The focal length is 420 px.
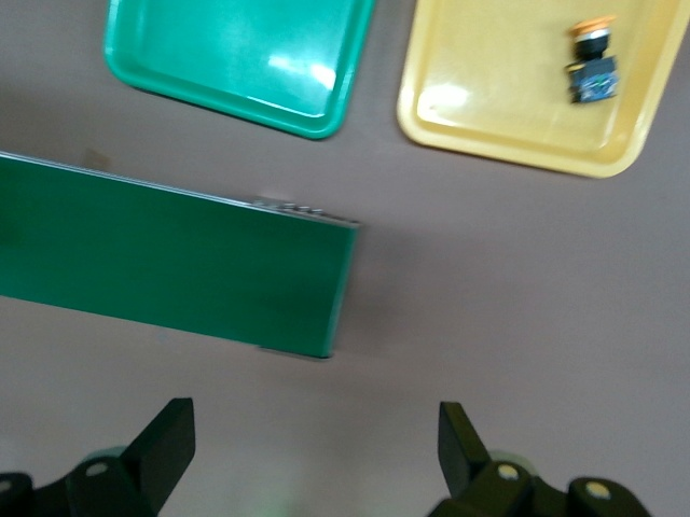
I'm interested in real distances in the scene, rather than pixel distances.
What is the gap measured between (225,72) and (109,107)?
5.41 inches

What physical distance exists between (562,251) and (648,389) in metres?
0.236

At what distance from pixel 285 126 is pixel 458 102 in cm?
19.1

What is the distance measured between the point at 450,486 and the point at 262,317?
343 mm

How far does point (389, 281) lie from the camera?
1.678 feet

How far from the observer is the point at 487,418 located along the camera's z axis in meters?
0.562

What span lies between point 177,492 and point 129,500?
2.030ft

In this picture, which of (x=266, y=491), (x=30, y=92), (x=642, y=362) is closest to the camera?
(x=30, y=92)

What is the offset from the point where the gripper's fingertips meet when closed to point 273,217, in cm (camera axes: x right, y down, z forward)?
(-6.4, -10.3, 25.7)

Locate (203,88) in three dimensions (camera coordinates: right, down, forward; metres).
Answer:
(-0.155, -0.184, 0.445)

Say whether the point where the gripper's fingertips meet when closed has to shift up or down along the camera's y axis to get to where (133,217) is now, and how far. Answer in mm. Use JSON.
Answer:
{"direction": "up", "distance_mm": 104}

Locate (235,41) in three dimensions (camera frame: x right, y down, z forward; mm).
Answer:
(-119, -233, 441)

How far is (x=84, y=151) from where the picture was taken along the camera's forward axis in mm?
472

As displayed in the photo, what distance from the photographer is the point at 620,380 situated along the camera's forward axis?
54.5 cm

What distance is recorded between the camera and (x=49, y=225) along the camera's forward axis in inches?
16.69

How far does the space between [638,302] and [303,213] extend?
0.430 meters

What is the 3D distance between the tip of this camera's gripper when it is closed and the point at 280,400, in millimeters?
421

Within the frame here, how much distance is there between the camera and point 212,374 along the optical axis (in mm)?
548

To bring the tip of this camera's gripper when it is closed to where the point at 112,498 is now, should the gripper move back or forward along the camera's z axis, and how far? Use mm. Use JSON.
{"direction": "back", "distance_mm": 70}

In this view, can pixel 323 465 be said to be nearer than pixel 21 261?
No

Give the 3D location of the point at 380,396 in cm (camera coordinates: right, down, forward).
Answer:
(4.3, 18.2, 55.4)

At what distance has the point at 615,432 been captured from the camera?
1.860 feet

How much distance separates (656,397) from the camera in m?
0.552

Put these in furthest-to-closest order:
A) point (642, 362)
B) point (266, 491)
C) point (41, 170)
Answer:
point (266, 491) > point (642, 362) > point (41, 170)

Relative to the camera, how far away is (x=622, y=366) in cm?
54.0

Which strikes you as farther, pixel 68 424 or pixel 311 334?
pixel 68 424
